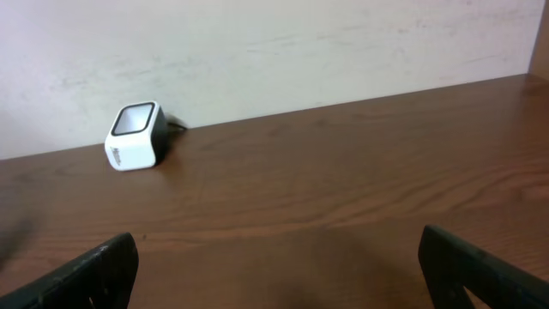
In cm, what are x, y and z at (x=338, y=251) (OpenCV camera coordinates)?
(6.8, 10.0, 28.4)

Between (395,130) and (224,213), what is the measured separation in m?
0.314

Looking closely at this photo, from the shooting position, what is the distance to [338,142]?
18.28 inches

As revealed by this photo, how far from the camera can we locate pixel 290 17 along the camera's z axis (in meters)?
0.513

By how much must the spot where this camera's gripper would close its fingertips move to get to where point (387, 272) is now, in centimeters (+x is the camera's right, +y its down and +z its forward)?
(10.6, 7.5, 16.0)

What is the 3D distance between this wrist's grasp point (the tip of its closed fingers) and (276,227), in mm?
237

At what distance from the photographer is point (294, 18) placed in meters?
0.514

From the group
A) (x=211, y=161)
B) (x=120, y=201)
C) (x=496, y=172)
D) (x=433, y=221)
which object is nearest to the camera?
(x=433, y=221)

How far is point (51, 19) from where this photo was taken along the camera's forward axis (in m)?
0.508

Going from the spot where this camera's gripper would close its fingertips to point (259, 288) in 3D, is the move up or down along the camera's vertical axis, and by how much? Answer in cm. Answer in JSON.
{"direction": "down", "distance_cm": 9.4}

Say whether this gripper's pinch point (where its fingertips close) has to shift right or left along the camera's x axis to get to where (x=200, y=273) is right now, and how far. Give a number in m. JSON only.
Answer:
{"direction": "left", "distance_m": 0.074}

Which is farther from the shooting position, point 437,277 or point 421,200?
point 421,200

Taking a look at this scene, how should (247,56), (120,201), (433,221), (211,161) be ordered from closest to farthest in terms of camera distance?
(433,221) → (120,201) → (211,161) → (247,56)

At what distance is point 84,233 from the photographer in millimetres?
375

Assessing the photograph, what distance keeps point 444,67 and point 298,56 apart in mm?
303

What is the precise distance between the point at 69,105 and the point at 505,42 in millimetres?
906

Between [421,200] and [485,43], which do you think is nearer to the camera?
[421,200]

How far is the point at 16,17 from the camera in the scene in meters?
0.506

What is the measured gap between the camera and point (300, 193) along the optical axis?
371 mm

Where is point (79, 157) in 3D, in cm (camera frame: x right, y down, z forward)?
(-41.0, 0.9, 58.7)

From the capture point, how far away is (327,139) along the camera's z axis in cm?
47.8

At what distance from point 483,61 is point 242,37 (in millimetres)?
492

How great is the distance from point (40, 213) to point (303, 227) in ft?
1.370

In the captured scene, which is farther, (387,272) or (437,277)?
(387,272)

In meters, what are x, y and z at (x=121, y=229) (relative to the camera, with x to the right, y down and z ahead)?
(-0.201, 0.102, 0.368)

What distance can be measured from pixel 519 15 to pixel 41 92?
0.963 meters

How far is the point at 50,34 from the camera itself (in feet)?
1.707
